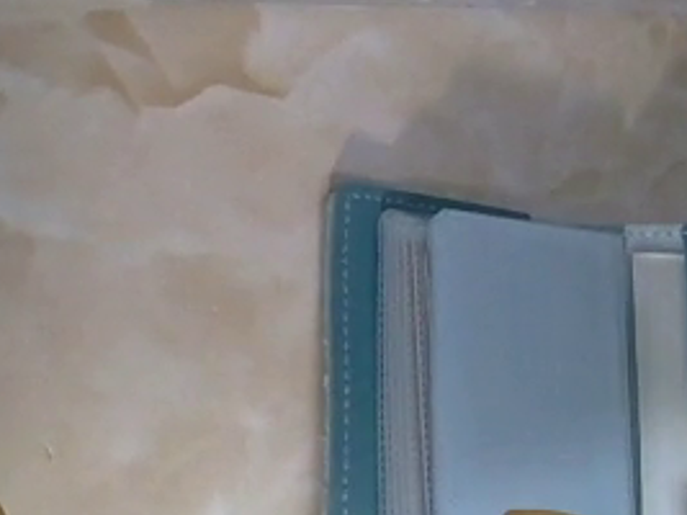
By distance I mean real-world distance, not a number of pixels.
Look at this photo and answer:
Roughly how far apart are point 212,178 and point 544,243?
8.0 cm

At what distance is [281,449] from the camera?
203 millimetres

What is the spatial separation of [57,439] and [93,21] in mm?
78

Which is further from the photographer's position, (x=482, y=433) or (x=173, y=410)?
(x=482, y=433)

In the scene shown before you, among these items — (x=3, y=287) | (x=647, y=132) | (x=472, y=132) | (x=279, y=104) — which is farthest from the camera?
(x=647, y=132)

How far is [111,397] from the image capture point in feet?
0.601

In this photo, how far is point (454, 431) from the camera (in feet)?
0.702

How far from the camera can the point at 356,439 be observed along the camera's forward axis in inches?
8.18

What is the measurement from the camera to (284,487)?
20.2 centimetres

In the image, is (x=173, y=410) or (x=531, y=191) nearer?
(x=173, y=410)

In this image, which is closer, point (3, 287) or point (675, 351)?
point (3, 287)

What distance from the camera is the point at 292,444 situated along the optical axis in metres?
0.205

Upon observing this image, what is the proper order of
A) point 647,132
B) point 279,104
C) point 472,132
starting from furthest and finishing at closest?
point 647,132 > point 472,132 > point 279,104

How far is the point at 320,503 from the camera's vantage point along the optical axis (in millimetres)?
207

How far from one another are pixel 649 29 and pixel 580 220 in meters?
0.066

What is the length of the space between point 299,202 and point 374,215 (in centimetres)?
1.8

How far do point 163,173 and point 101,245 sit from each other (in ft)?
0.064

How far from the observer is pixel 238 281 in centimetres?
20.1

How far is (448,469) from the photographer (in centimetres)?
21.2

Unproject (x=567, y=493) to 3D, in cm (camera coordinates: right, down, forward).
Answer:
(4.8, 5.0, 22.7)

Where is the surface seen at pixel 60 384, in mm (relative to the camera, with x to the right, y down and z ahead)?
(-50, 23, 177)

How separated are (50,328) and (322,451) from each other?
0.063 meters

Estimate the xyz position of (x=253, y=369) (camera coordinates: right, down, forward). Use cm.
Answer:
(-1.8, 2.2, 20.1)
